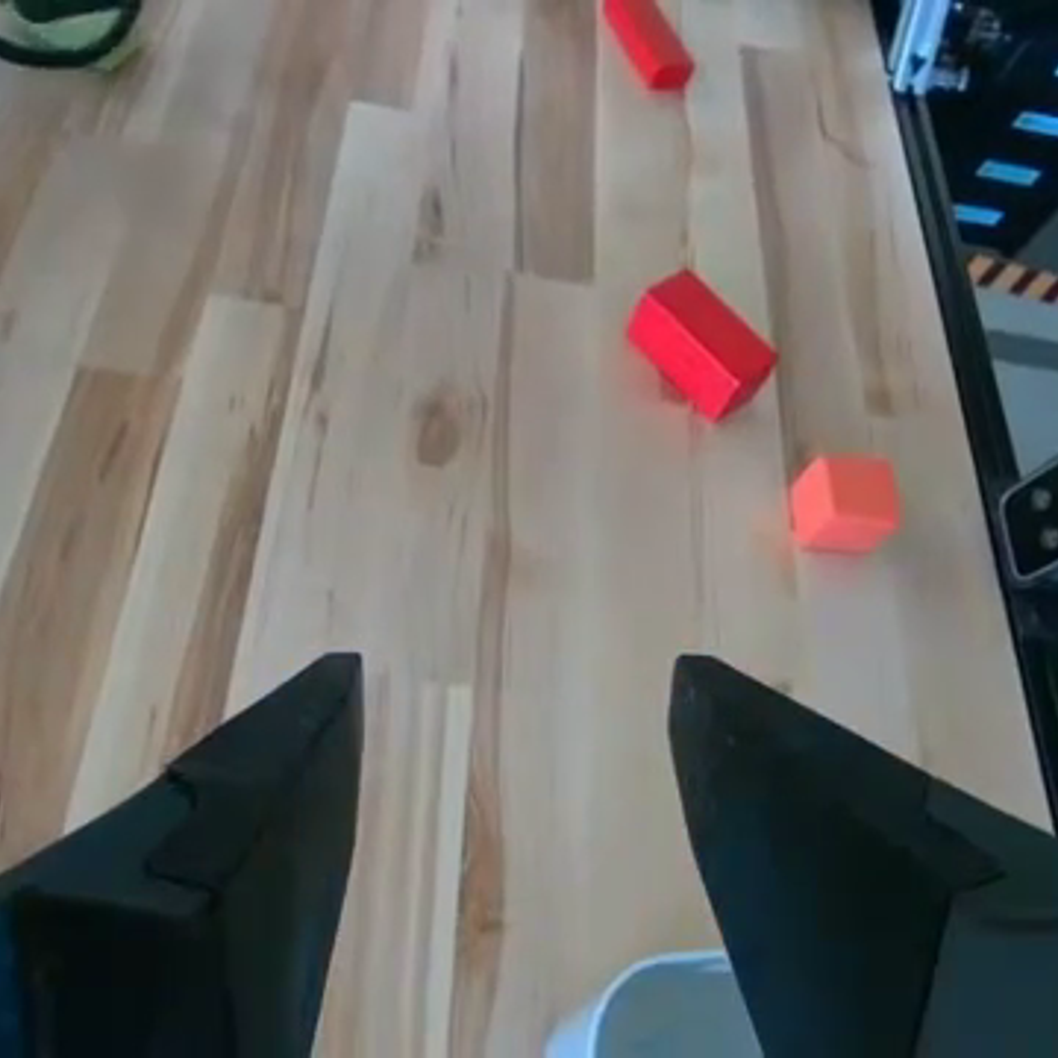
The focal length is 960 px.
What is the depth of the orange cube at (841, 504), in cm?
37.5
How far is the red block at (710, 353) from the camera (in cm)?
42.7
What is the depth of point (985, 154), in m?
0.71
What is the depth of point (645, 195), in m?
0.49
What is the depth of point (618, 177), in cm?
49.8
